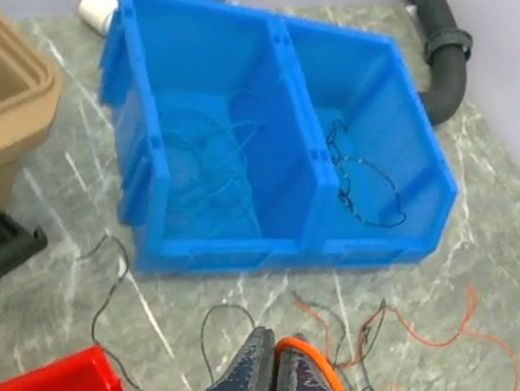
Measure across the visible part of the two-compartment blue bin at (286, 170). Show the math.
Physical span ~ 24.8 cm
Opposite edges: (277, 15), (277, 268)
Span in pixels = 268 - 15 = 253 px
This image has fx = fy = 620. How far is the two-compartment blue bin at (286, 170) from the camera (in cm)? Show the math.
Depth = focal length * physical span / span in pixels = 620 * 24.8 / 253 = 60.8 cm
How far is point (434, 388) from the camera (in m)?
0.629
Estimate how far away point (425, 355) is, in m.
0.645
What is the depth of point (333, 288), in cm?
63.0
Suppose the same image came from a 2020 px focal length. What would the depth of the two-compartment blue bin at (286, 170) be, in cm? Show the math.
Depth = focal length * physical span / span in pixels = 2020 * 24.8 / 253 = 198.0 cm
